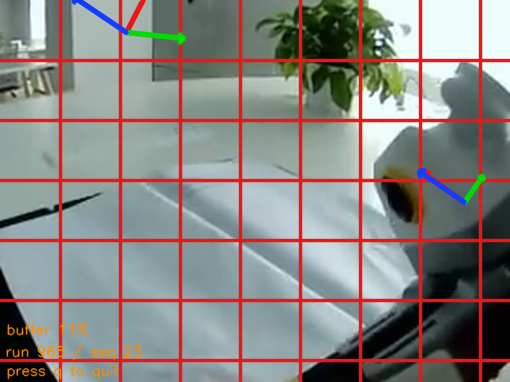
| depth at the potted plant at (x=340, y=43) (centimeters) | 84.9 |
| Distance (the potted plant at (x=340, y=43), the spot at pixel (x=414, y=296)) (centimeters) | 82.1 |
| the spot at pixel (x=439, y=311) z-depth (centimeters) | 12.0 |
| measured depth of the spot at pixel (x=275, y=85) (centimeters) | 139.2 |
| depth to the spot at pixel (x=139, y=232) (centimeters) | 32.1 |
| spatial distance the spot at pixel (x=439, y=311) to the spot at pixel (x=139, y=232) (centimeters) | 26.5 |
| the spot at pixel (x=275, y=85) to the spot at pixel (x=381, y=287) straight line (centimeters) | 120.3 |
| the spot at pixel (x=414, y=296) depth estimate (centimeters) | 14.7 |
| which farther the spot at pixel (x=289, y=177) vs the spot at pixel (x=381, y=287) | spot at pixel (x=289, y=177) |
